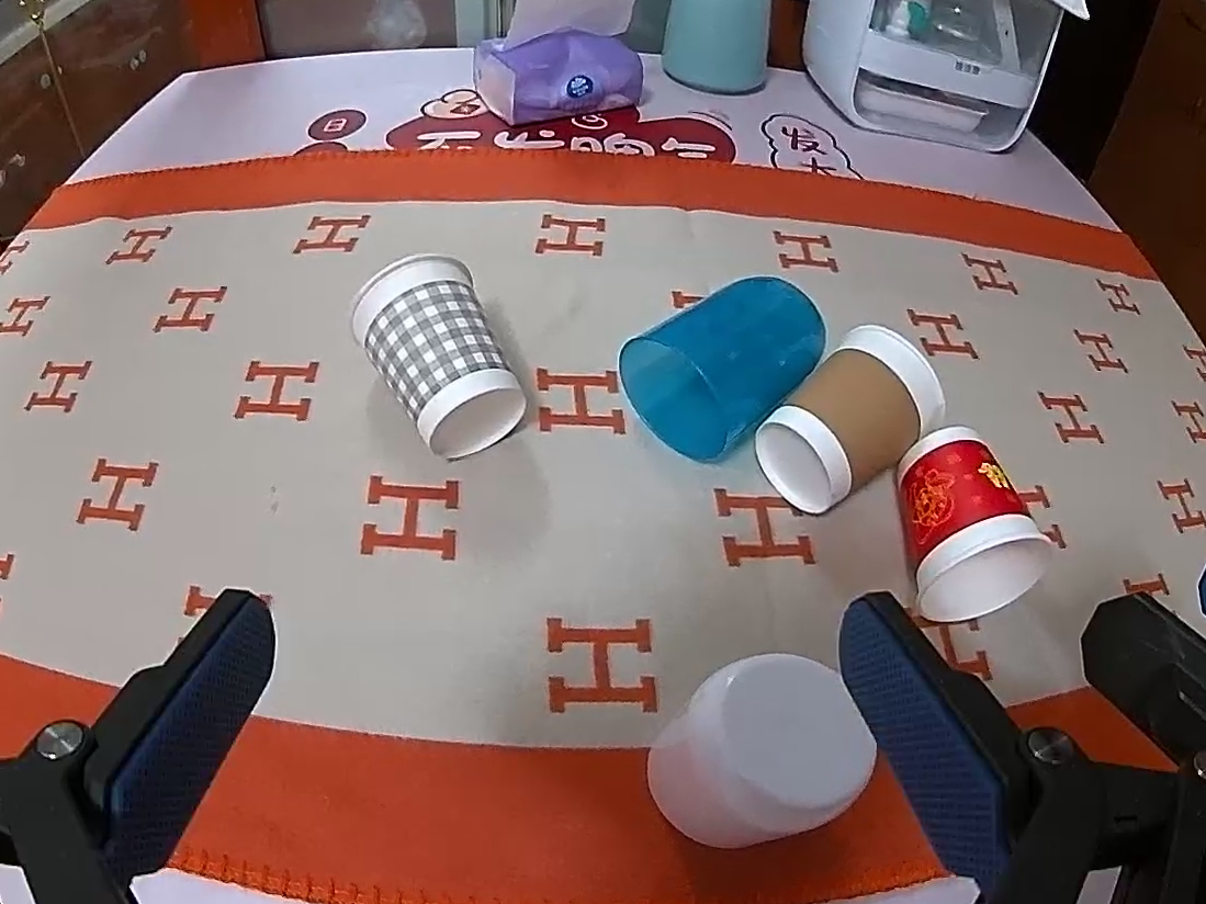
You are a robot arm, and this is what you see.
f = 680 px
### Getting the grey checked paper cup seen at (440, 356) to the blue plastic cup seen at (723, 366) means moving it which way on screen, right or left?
right

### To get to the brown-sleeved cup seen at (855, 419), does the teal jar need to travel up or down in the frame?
down

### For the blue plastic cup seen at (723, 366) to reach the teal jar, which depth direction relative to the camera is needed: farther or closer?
farther

